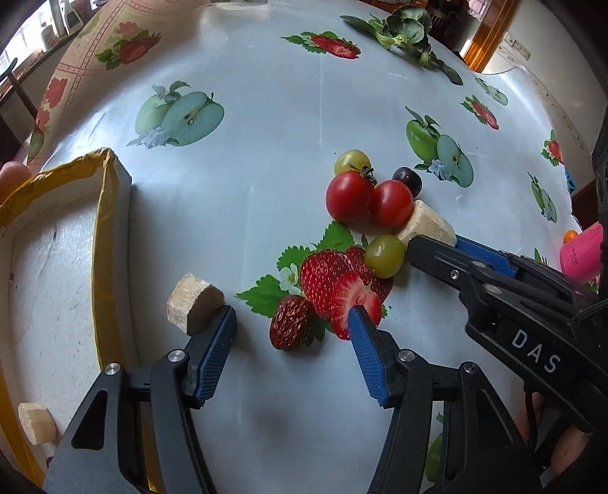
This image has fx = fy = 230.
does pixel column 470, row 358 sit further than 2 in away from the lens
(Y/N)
Y.
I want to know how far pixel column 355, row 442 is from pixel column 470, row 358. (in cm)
Approximately 10 cm.
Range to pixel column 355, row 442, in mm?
Approximately 100 mm.
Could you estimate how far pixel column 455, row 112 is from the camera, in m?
Approximately 0.21 m.
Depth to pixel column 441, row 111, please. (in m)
Approximately 0.20 m.
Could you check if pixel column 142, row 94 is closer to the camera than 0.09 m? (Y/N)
N.
